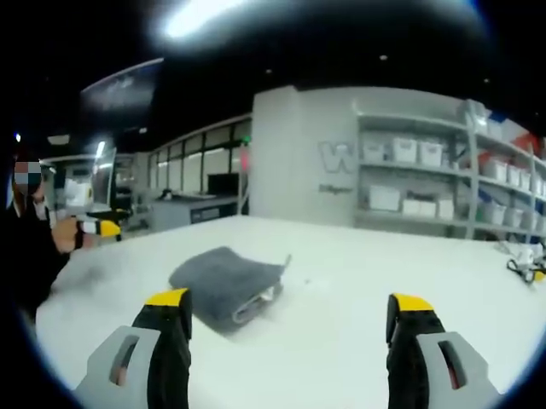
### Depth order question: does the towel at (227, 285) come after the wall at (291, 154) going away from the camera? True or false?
false

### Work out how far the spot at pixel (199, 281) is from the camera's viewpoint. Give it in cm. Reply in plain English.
Roughly 26.1 cm from the viewpoint.

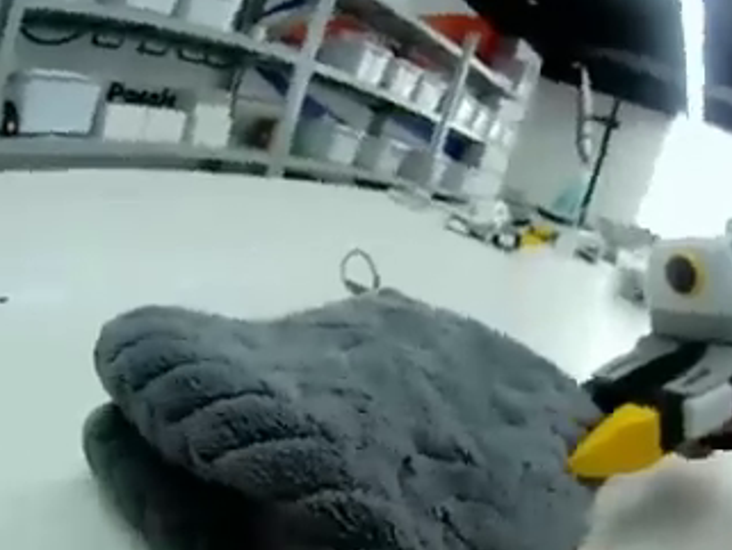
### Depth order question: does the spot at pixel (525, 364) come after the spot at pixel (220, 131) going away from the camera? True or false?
false

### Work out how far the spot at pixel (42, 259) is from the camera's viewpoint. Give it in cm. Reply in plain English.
Roughly 35.1 cm from the viewpoint.

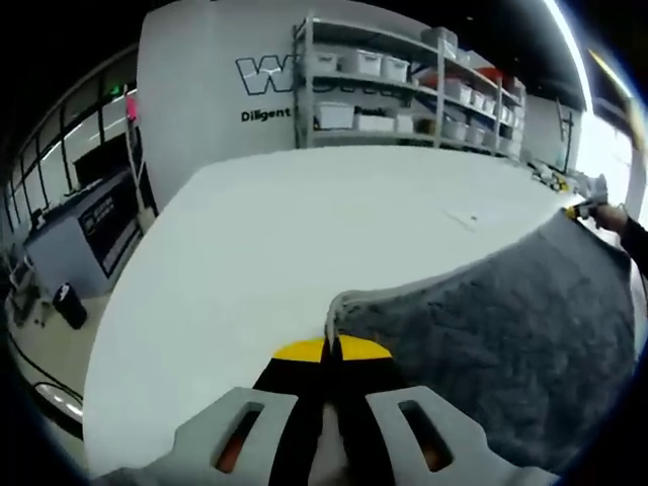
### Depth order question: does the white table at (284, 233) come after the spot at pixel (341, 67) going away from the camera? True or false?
false

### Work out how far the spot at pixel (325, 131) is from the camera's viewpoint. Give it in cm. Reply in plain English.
Roughly 173.3 cm from the viewpoint.

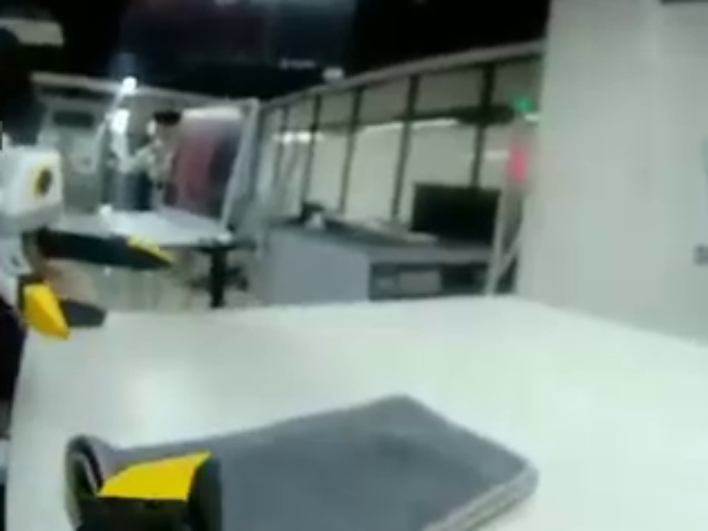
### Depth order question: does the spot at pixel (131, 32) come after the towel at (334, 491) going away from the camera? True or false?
true

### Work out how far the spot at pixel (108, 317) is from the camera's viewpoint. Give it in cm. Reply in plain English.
Roughly 68.7 cm from the viewpoint.

